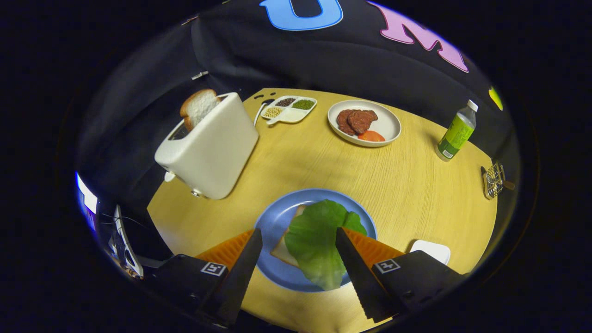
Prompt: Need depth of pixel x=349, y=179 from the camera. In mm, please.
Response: It's roughly 282 millimeters from the lens.

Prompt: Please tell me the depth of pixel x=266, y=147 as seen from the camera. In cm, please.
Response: That's 36.2 centimeters.

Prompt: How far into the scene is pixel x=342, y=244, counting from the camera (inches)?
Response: 4.6 inches or so.

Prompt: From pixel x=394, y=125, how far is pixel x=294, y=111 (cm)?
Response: ~29.4 centimeters

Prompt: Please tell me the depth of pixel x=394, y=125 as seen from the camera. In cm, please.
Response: Somewhere near 33.8 centimeters.

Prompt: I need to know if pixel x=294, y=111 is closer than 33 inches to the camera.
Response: Yes.

